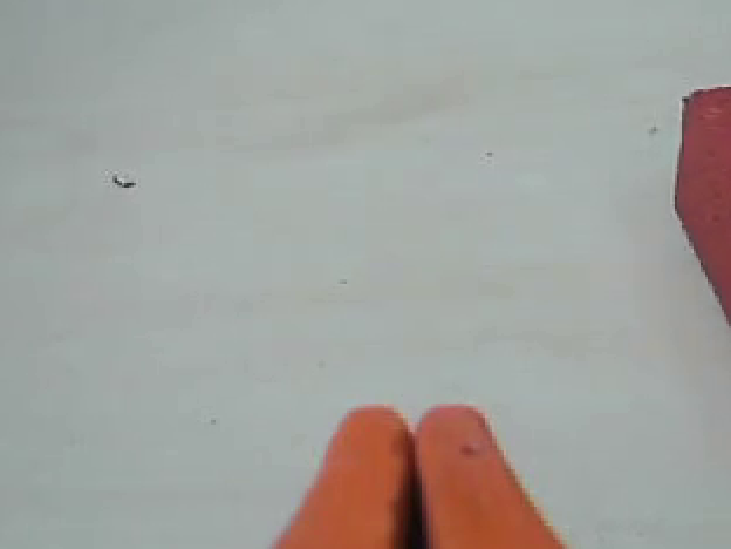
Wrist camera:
Q1. How far is point (223, 45) from where the picture was taken?
A1. 55.6 cm

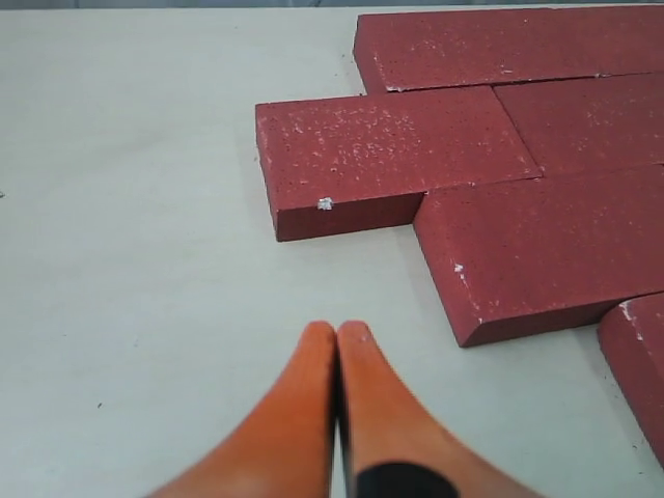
Q2. How far is point (91, 444) from where the picture was taken?
A2. 34.0 cm

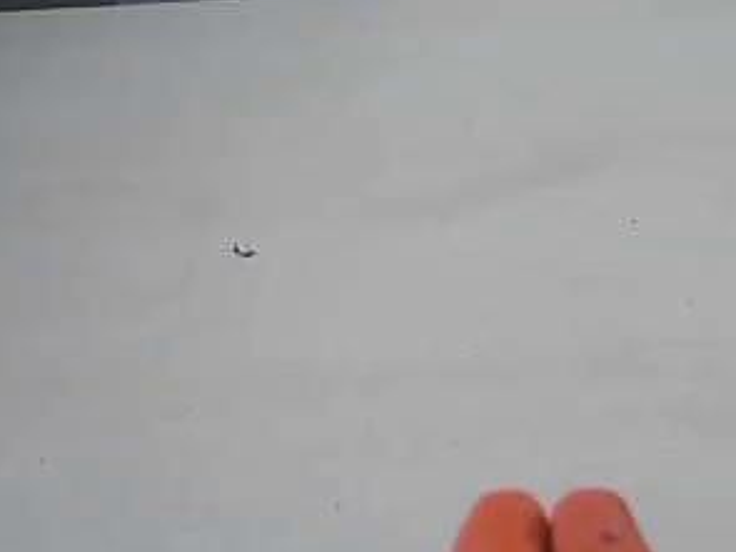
Q3. How far is point (130, 51) from where the picture was taken?
A3. 65.1 cm

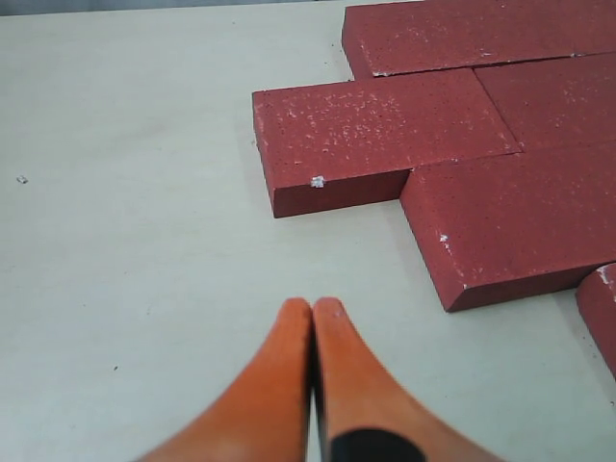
Q4. How far is point (243, 234) from where the picture was taken?
A4. 43.1 cm

